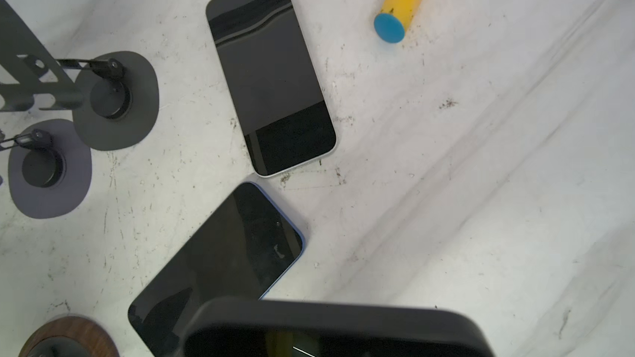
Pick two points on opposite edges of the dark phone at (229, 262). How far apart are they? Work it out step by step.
True span ≈ 14.9 cm
Edges: (150, 349), (278, 210)
Span in pixels = √((278 - 150)² + (349 - 210)²) = 189 px
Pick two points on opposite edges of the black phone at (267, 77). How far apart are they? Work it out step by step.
True span ≈ 7.0 cm
Edges: (229, 90), (311, 63)
Span in pixels = √((311 - 229)² + (90 - 63)²) = 86 px
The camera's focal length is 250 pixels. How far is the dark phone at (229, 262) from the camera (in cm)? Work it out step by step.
Distance = focal length · true span / span in pixels = 250 · 14.9 / 189 = 19.7 cm
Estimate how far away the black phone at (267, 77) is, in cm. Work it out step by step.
Distance = focal length · true span / span in pixels = 250 · 7.0 / 86 = 20.3 cm
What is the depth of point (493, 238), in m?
0.185
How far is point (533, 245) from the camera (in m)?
0.182
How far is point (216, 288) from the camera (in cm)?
20.0
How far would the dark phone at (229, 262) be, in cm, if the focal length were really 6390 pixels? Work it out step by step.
Distance = focal length · true span / span in pixels = 6390 · 14.9 / 189 = 503.8 cm
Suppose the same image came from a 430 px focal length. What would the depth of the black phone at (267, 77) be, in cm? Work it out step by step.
Distance = focal length · true span / span in pixels = 430 · 7.0 / 86 = 35.0 cm
